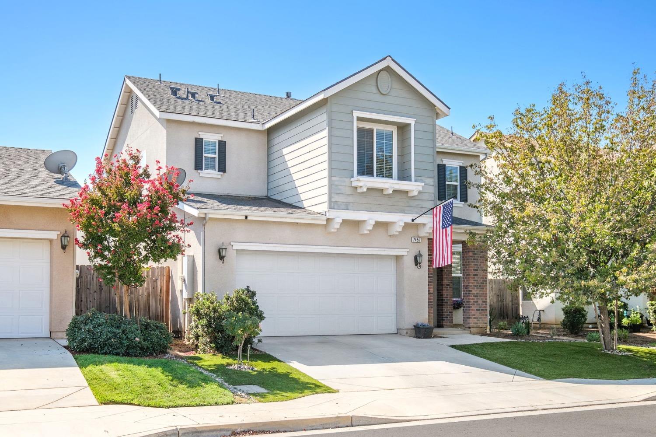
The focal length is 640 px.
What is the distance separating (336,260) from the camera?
1791 cm

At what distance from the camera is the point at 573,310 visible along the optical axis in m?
21.1

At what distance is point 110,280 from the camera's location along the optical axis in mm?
13961

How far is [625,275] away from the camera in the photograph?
14992 mm

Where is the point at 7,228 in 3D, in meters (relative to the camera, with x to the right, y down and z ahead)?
(-7.53, 0.23, 14.92)

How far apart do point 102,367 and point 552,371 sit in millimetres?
9644

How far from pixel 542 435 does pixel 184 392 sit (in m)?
5.56

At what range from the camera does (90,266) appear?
16.6 m

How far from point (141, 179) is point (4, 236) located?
3830 millimetres

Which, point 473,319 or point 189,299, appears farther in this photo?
point 473,319

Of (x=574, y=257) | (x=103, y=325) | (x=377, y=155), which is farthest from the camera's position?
(x=377, y=155)

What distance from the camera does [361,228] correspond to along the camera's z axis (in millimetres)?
17875

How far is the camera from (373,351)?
51.0ft

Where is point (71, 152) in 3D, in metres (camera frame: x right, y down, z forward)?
(-6.91, -1.77, 17.12)

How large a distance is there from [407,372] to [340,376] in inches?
63.4

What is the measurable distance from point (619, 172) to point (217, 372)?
35.5 ft

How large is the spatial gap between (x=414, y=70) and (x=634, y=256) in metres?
8.47

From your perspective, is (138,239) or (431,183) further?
(431,183)

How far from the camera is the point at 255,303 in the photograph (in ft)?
47.8

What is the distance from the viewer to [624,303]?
21203 millimetres

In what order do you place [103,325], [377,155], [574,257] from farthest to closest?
[377,155]
[574,257]
[103,325]

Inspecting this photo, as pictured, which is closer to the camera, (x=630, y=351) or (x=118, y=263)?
(x=118, y=263)

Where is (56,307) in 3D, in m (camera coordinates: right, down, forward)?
(-6.56, 2.14, 15.34)
